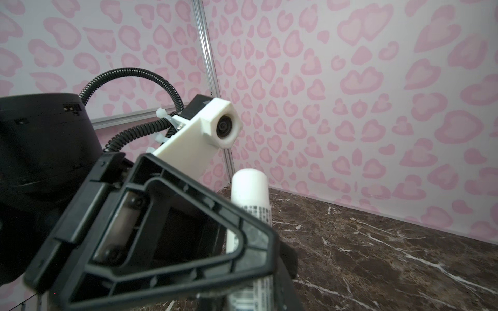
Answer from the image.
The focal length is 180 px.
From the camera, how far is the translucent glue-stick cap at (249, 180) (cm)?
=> 10 centimetres
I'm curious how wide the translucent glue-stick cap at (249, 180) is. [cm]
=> 2 centimetres
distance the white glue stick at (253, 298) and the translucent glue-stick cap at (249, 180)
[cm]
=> 5 centimetres
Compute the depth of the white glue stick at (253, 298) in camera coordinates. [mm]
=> 65 millimetres
